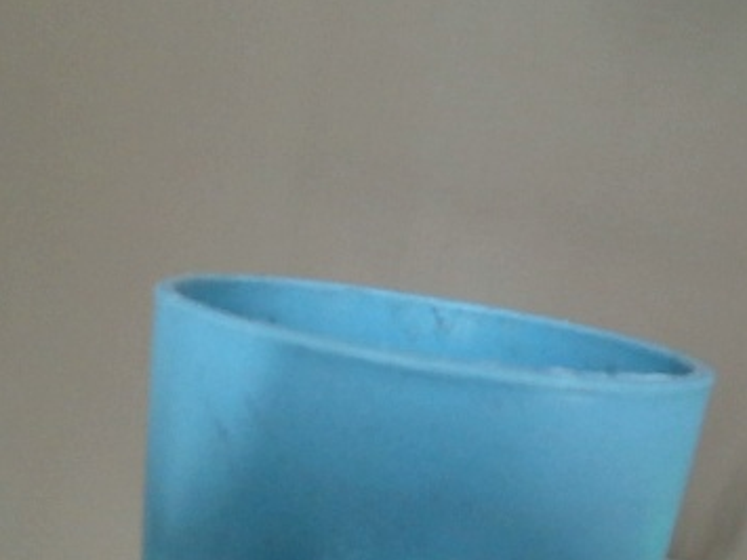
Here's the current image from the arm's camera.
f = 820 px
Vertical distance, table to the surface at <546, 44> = 0.00 m
